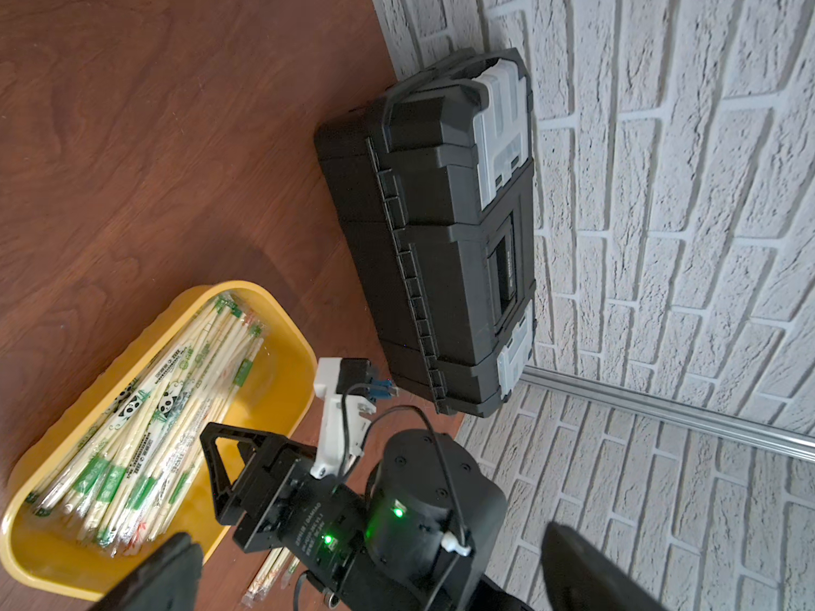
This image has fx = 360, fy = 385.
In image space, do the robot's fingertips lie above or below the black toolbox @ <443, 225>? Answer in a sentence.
In the 2D image, the robot's fingertips are below the black toolbox @ <443, 225>.
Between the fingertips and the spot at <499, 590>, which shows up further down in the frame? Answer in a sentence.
In the frame, the spot at <499, 590> appears further down.
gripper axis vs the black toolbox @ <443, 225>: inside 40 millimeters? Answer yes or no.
No.
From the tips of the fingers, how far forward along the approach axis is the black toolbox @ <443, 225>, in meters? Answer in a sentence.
The fingertips would draw even with the black toolbox @ <443, 225> after a forward move of 0.312 meters.
